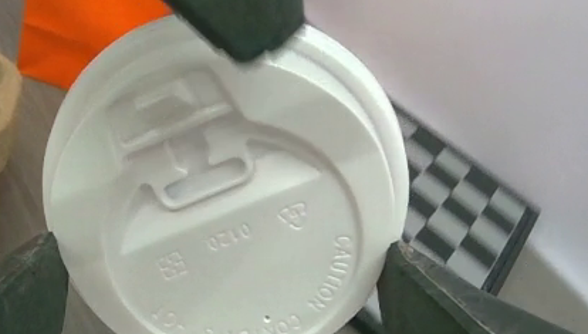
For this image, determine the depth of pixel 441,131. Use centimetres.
76.9 cm
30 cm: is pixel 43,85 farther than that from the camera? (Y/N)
Y
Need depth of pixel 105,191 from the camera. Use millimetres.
129 mm
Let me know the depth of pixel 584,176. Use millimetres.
663 mm
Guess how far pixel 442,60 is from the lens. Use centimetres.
75.3 cm
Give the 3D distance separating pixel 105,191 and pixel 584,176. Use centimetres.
63.2 cm
